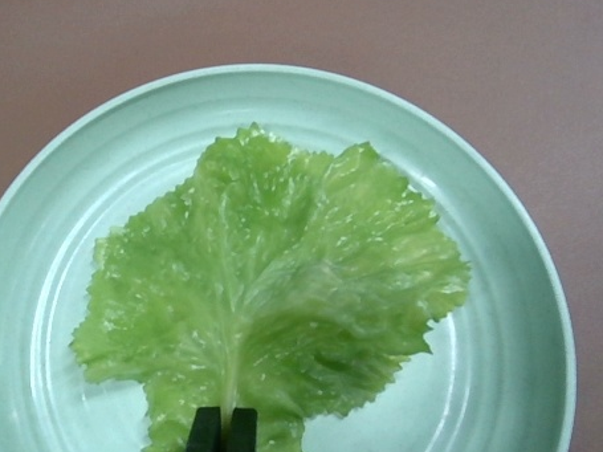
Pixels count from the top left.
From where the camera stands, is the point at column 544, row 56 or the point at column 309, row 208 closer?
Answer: point at column 309, row 208
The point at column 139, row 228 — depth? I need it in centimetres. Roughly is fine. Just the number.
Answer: 17
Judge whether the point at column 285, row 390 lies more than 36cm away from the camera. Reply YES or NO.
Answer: NO
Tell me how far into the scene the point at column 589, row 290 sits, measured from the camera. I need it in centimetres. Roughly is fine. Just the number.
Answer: 21
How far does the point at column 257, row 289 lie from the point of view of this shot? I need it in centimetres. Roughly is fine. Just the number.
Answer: 16
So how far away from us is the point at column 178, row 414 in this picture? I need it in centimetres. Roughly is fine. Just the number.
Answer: 15
